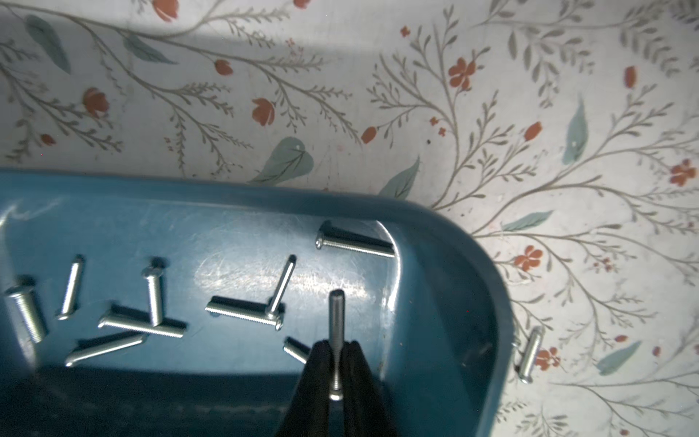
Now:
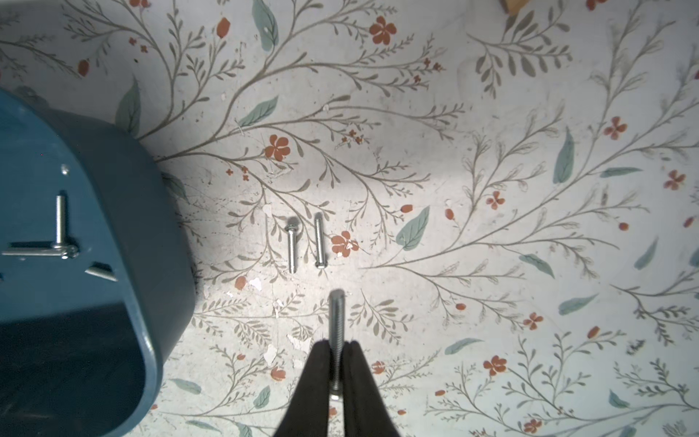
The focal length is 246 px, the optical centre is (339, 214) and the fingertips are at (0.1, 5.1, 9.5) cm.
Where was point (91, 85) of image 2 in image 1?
[369, 155]
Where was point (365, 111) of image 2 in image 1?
[628, 243]
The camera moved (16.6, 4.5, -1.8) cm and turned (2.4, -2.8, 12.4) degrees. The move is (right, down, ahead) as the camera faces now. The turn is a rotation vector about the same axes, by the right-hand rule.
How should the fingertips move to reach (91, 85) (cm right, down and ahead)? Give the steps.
In image 1: (369, 155)
Lens distortion: small
Without the rotation = (369, 155) rotated by (-2.4, 2.8, -12.4) degrees = (369, 159)
Disparity in x = 369 - 91 = 278 px
Pixels from centre = 369 - 339 = 30 px
Depth = (focal length × move right - pixels from centre × move ahead) / disparity = (246 × 16.6 - 30 × (-1.8)) / 278 = (4083.6 - (-54)) / 278 = 4137.6 / 278 = 14.9 cm
Right of the camera ≈ -15.1 cm
Down from the camera ≈ -7.3 cm
Offset = (right, down, depth) - fingertips = (-15.1, -7.3, 14.9) - (0.1, 5.1, 9.5) = (-15.2, -12.4, 5.4) cm
Would closing now pinch that exact spot? no
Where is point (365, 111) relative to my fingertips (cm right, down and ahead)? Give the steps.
In image 1: (628, 243)
Lens distortion: small
Without the rotation = (628, 243) rotated by (-2.4, 2.8, -12.4) degrees = (659, 187)
Disparity in x = 659 - 365 = 294 px
Pixels from centre = 659 - 339 = 320 px
Depth = (focal length × move right - pixels from centre × move ahead) / disparity = (246 × 16.6 - 320 × (-1.8)) / 294 = (4083.6 - (-576)) / 294 = 4659.6 / 294 = 15.8 cm
Right of the camera ≈ 1.7 cm
Down from the camera ≈ -6.2 cm
Offset = (right, down, depth) - fingertips = (1.7, -6.2, 15.8) - (0.1, 5.1, 9.5) = (1.6, -11.3, 6.3) cm
Would closing now pinch that exact spot? no
